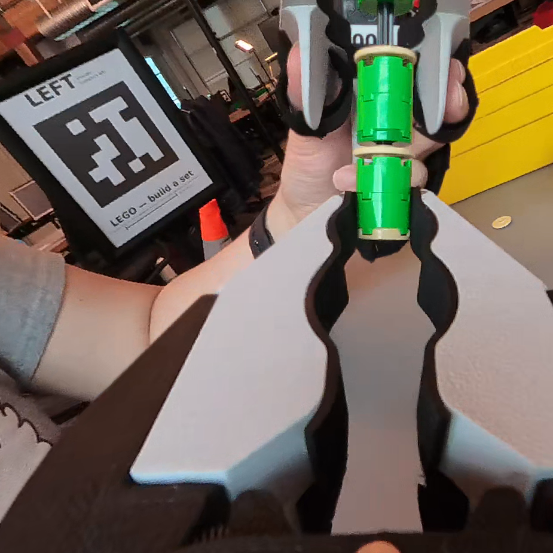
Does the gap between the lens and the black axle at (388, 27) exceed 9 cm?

yes

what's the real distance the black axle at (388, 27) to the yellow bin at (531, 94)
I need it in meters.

0.351 m

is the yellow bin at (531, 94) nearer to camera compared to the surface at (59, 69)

yes

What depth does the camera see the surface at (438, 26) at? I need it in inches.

7.0 in

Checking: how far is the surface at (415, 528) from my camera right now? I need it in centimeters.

22.3 cm

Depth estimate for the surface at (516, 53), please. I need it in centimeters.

54.0 cm

